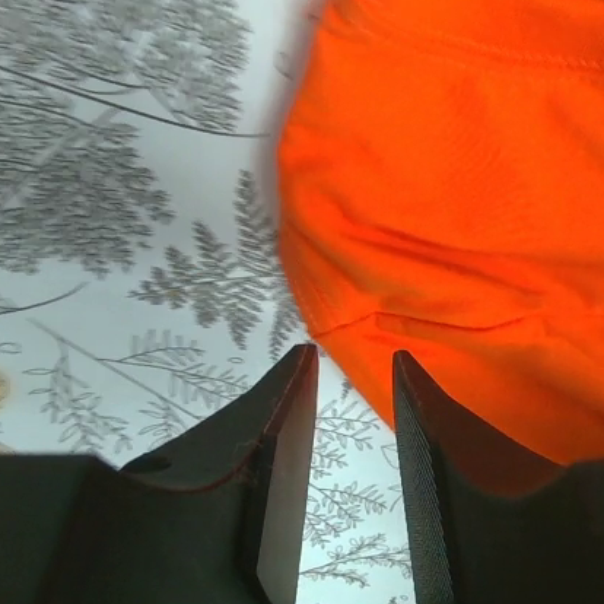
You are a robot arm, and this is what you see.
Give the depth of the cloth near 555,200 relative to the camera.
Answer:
approximately 16.8 cm
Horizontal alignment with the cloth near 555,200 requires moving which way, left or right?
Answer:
right
